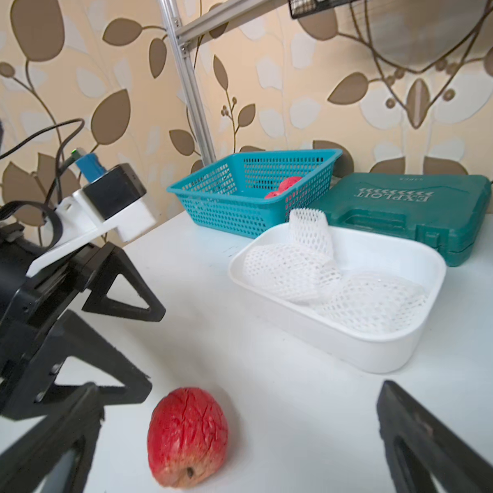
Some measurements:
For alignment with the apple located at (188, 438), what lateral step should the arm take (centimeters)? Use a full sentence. The off-center distance of the apple located at (188, 438) from the gripper centerline is 3.8 cm left.
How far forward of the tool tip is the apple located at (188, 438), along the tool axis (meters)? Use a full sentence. Looking down the gripper's axis, the fingertips are behind the apple located at (188, 438) by 0.068 m.
